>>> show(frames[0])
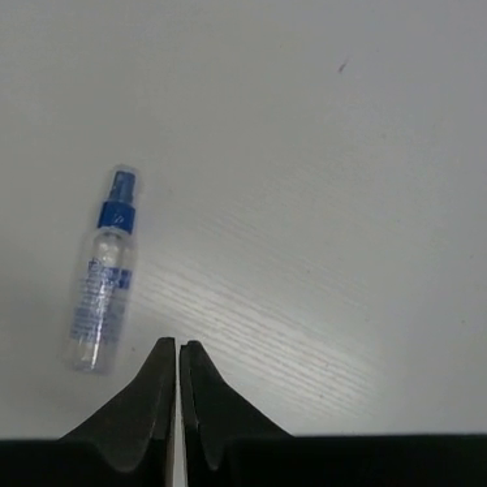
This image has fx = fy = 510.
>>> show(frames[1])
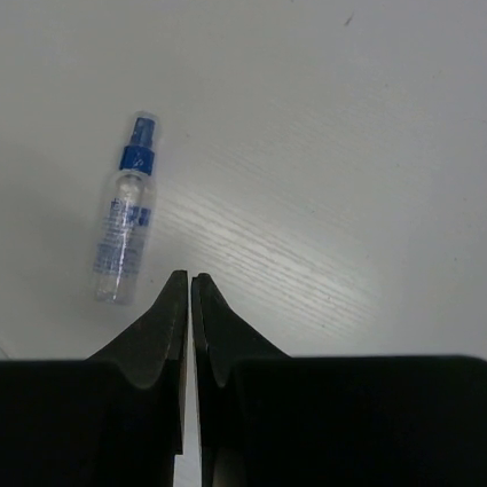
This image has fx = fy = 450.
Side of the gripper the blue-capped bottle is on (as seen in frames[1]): left
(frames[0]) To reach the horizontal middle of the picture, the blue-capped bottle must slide right.
